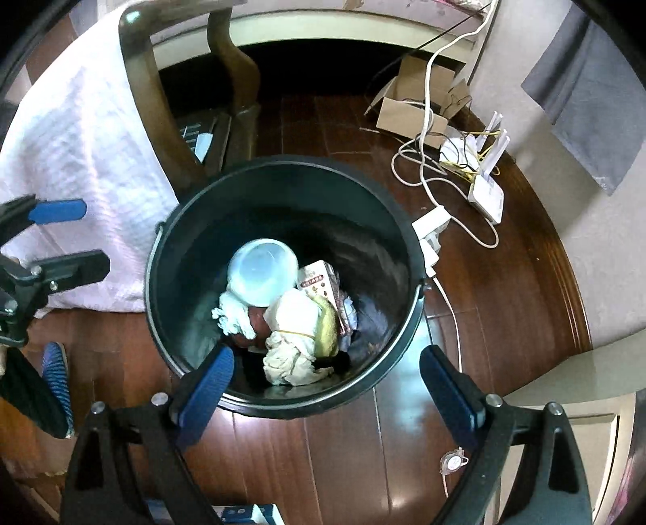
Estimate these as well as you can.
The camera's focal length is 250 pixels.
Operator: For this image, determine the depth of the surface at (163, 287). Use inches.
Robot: 7.6 in from the camera.
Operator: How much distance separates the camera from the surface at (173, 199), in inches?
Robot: Looks like 7.9 in.
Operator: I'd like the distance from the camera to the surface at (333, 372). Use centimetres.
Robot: It's about 25.4 cm away.
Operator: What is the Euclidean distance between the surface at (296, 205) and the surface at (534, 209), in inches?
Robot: About 26.5 in.
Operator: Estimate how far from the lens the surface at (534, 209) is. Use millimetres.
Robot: 500 mm from the camera.
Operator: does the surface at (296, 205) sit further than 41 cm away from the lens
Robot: no
